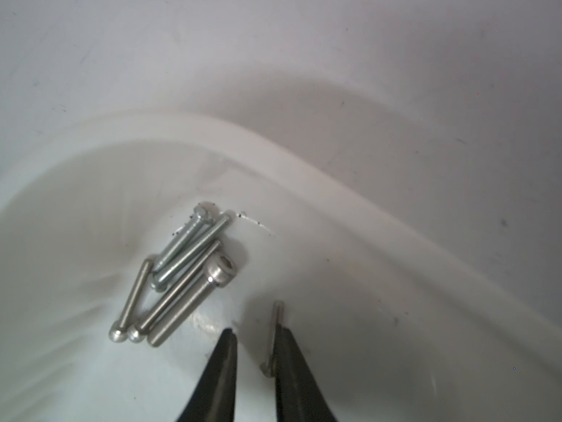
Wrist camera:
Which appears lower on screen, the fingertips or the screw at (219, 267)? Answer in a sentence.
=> In the image, the fingertips appear lower than the screw at (219, 267).
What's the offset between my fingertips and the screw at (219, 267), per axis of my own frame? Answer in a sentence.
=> Head 0.5 inches to the left, 0.8 inches up and 0.7 inches forward.
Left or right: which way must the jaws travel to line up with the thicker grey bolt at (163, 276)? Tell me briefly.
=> Going by the photo, left.
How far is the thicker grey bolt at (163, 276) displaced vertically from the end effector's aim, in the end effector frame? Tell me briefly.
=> 0.5 inches up relative to the gripper axis.
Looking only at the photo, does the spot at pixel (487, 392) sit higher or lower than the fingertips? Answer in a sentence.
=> The spot at pixel (487, 392) is lower in the photo.
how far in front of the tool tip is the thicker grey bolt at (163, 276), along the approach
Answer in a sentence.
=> That'd be 0.8 inches.
